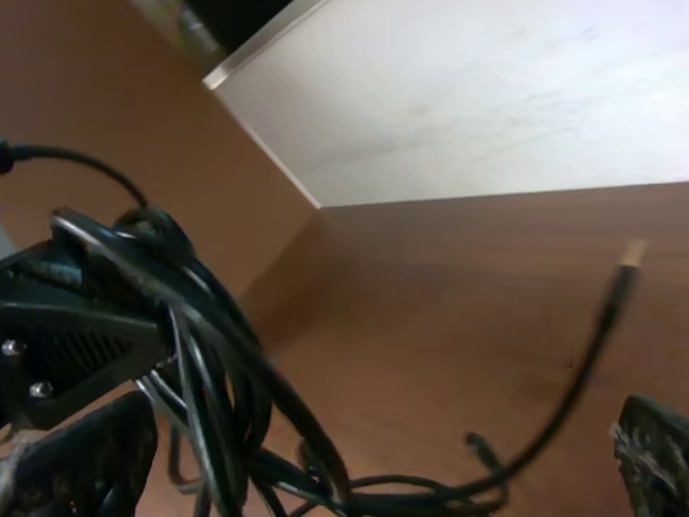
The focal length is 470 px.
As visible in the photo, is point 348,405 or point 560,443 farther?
point 348,405

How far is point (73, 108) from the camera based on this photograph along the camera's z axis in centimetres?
91.8

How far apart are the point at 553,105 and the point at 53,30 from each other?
35.34 inches

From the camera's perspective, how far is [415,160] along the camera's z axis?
2.563 ft

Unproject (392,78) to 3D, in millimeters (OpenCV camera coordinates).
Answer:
(71, -260, 668)

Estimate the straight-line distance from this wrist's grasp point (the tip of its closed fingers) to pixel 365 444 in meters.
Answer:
0.47

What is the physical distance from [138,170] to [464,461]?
2.775ft

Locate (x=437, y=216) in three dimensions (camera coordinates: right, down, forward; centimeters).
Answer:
(16.0, -7.2, 78.7)

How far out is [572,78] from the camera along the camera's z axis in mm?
486

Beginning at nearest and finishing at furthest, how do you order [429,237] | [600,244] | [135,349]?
[135,349], [600,244], [429,237]

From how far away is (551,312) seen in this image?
1.597 feet

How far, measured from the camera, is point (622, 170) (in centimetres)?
53.2

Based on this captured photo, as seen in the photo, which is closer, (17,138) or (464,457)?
(464,457)

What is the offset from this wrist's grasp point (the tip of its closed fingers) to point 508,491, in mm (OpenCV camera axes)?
(132, 164, 289)

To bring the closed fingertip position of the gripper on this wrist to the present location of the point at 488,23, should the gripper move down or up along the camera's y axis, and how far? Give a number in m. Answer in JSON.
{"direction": "up", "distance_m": 0.296}

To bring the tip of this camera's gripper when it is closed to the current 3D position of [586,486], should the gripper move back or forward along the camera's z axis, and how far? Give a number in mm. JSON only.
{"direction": "forward", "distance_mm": 252}

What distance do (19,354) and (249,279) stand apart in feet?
3.02

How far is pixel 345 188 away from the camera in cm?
102.1

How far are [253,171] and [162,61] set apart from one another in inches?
11.35

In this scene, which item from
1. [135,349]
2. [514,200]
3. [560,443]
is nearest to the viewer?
[135,349]

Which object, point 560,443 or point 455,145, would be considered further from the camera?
point 455,145

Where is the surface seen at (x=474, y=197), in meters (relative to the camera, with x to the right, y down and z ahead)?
(0.214, -0.100, 0.749)

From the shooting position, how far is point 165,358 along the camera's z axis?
7.27 inches

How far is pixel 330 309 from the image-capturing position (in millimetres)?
792

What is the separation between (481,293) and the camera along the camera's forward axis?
0.58m

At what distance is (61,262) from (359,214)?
0.81 m

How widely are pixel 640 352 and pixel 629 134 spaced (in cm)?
25.0
